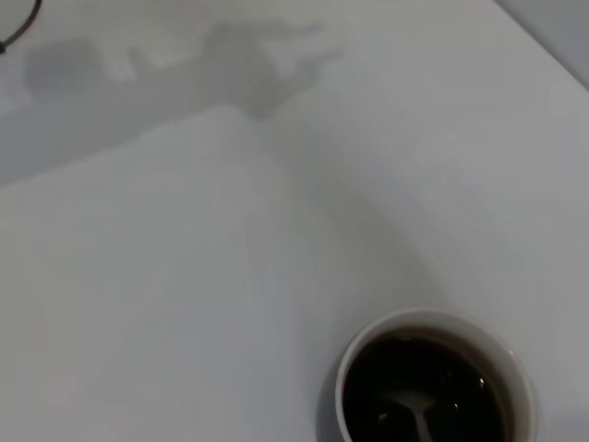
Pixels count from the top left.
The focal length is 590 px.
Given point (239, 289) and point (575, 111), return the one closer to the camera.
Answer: Point (239, 289)
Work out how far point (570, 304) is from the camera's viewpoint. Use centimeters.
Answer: 34.3 centimeters
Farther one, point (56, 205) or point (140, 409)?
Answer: Point (56, 205)
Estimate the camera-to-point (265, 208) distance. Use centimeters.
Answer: 36.9 centimeters
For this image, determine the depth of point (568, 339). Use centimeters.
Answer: 33.4 centimeters
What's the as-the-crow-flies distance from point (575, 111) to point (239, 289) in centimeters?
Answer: 25.8 centimeters
